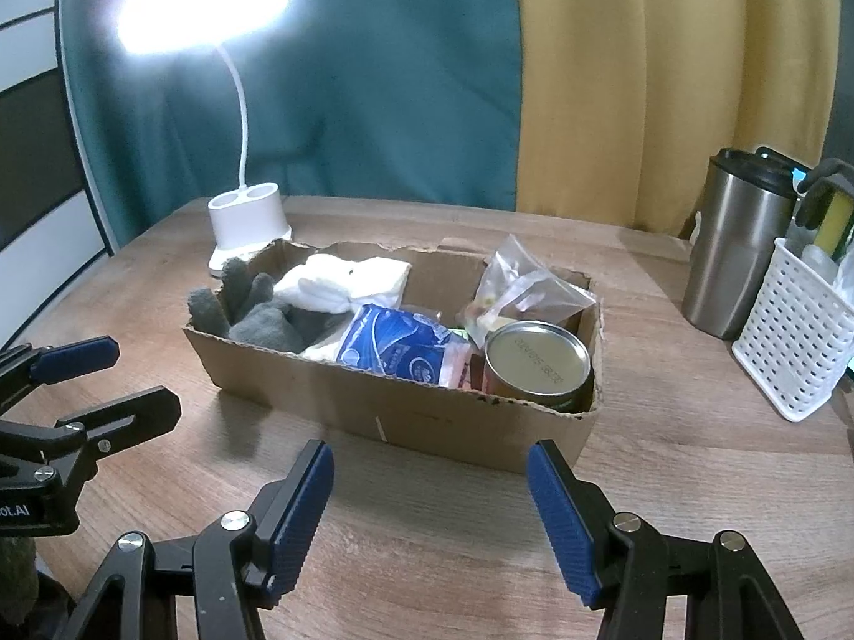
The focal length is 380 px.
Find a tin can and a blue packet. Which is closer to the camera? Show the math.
Tin can: pixel (539, 367), depth: about 18.5 cm
Blue packet: pixel (398, 342), depth: about 21.7 cm
Depths: 18.5 < 21.7
Answer: tin can
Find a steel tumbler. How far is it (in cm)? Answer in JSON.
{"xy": [735, 243], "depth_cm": 23.0}
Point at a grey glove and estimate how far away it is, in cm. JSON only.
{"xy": [261, 317], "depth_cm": 24.8}
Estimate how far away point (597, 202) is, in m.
0.444
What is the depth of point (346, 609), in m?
0.154
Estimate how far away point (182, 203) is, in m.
0.611
